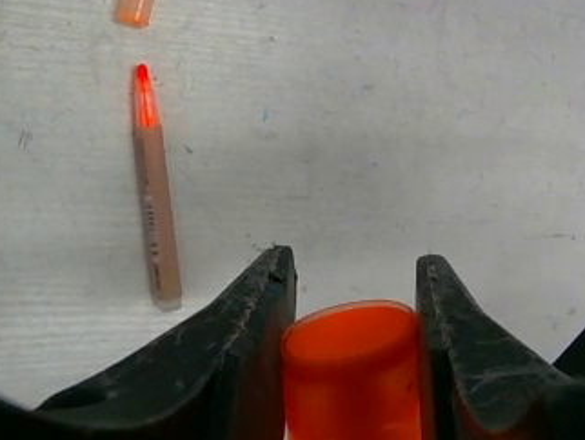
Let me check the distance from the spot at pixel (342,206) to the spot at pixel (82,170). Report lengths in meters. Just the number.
0.124
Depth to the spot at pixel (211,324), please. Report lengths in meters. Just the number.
0.105
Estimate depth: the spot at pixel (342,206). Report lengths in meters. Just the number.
0.360
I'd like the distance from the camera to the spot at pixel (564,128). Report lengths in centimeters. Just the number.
41.5
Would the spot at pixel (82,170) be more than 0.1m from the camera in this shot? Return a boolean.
true
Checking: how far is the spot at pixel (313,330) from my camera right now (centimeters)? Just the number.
14.3
